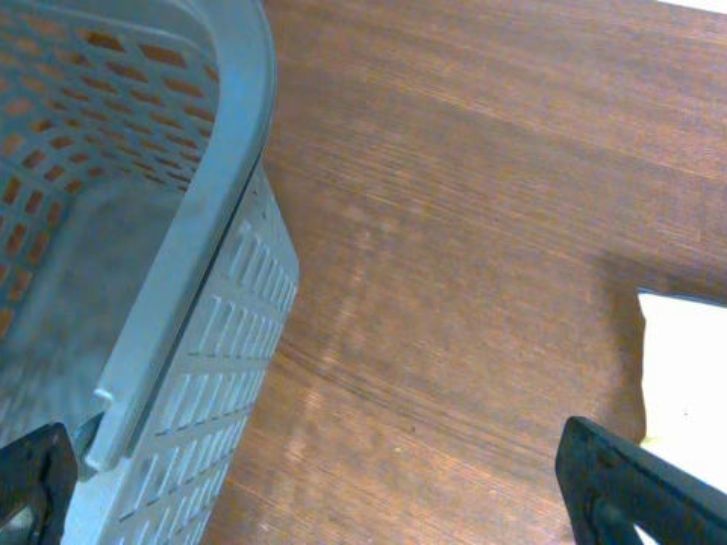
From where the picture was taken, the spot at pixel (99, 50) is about 23 centimetres away.
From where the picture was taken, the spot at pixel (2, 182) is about 35 centimetres away.
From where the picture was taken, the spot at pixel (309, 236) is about 44 centimetres away.
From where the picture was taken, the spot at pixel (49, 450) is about 8 centimetres away.
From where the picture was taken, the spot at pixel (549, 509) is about 37 centimetres away.
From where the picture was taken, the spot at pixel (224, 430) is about 32 centimetres away.
